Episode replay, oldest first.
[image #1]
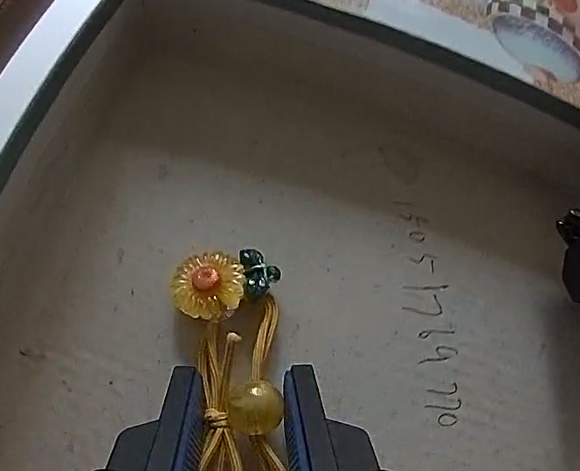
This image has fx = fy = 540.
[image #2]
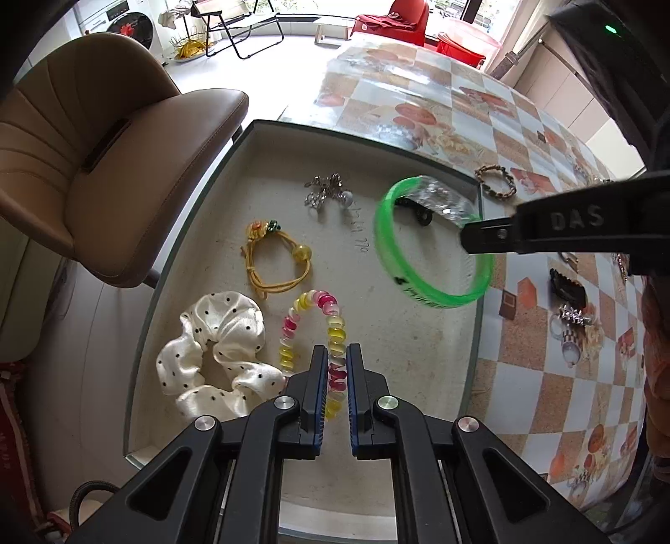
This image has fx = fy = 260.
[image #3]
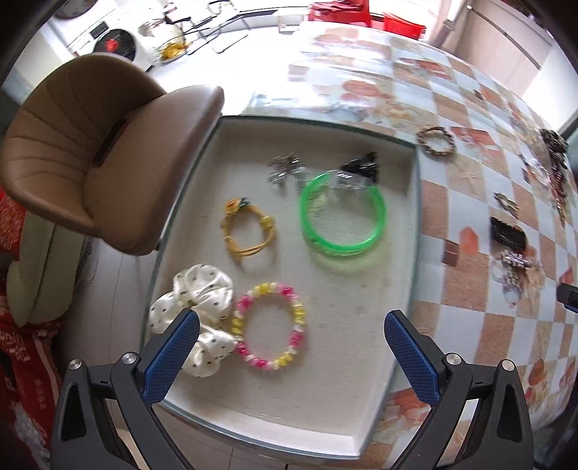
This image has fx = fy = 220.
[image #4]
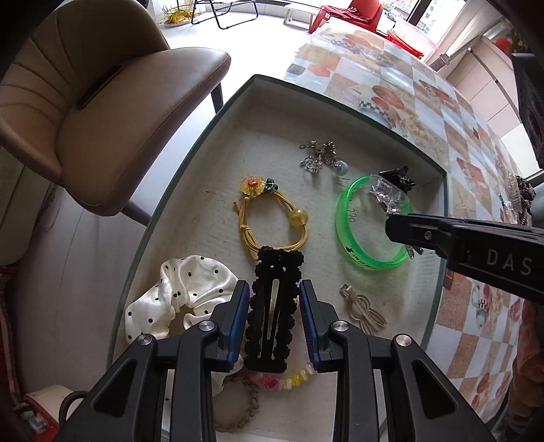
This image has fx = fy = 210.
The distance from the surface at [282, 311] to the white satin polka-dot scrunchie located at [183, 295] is six centimetres.
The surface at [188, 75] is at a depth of thirty-four centimetres.
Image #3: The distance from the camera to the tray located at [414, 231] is seventeen centimetres.
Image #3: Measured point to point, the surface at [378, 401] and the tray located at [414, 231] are fourteen centimetres apart.
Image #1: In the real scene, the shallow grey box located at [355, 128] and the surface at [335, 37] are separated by three centimetres, point to point.
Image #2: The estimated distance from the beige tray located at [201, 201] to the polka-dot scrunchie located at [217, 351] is eleven centimetres.
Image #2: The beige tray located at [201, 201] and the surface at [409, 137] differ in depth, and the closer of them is the beige tray located at [201, 201].
